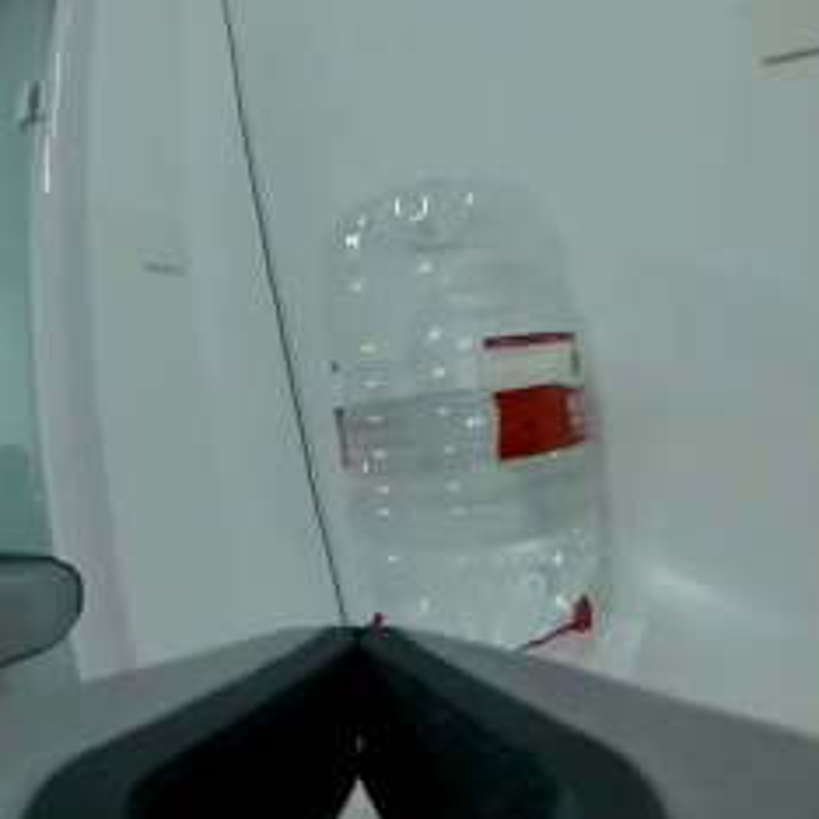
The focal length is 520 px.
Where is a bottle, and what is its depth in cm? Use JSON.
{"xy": [467, 418], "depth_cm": 42.5}
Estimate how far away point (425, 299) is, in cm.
45.2
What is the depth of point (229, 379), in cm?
94.7
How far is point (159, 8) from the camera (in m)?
1.014
